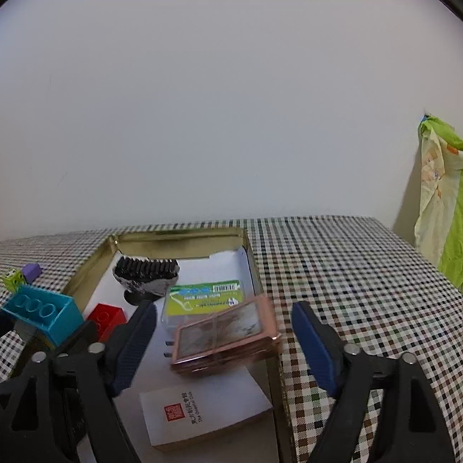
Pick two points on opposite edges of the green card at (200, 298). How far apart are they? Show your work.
True size: about 7.0 cm
Edge pixels: (165, 302), (242, 294)
Apparent size = sqrt((242 - 165)^2 + (302 - 294)^2) = 77 px
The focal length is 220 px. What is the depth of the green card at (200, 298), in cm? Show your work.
Distance = focal length * true size / apparent size = 220 * 7.0 / 77 = 20.0 cm
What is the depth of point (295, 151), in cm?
36.5
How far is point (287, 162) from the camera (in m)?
0.38
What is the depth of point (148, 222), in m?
0.44
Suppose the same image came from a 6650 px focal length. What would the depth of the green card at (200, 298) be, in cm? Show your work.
Distance = focal length * true size / apparent size = 6650 * 7.0 / 77 = 604.5 cm
